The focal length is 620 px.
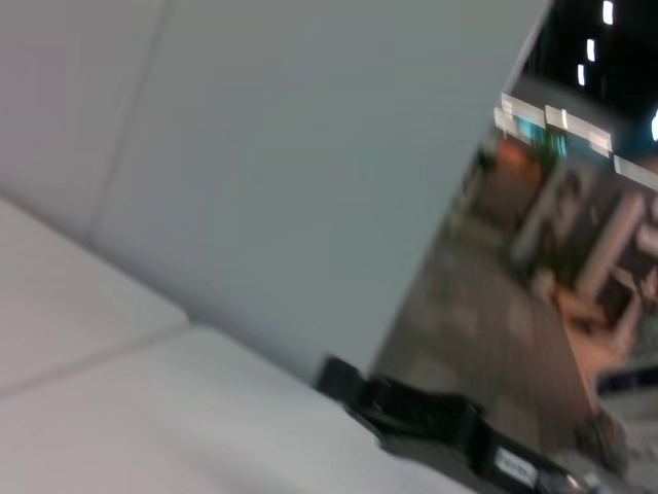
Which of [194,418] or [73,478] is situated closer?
[73,478]

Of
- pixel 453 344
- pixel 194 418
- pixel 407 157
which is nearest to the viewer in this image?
pixel 194 418

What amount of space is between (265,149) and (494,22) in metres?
0.266

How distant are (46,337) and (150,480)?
0.185 m

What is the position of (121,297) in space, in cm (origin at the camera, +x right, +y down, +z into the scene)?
(-22.0, 5.3, 69.1)

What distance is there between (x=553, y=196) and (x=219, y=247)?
615.3 centimetres

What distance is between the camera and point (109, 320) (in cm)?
63.1

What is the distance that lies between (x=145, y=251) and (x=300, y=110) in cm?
25.9

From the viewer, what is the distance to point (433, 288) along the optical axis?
462.3 centimetres

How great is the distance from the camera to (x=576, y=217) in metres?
6.302

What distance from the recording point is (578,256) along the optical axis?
248.23 inches

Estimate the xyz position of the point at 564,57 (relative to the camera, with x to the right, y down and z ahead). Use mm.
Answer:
(2188, -1739, 5704)

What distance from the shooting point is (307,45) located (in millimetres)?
661

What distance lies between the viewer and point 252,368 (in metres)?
0.669

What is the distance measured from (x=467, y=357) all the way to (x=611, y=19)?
12.125ft

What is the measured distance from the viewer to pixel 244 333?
73.6 centimetres

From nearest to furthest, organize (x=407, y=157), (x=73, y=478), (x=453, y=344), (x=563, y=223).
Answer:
(x=73, y=478)
(x=407, y=157)
(x=453, y=344)
(x=563, y=223)

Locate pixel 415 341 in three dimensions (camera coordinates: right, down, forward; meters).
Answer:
(0.502, 0.490, 3.360)

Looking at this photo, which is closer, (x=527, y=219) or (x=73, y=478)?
(x=73, y=478)

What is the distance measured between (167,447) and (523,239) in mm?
6399

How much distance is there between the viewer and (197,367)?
2.033 feet

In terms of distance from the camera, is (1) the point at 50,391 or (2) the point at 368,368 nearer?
(1) the point at 50,391

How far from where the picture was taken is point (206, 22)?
27.24 inches
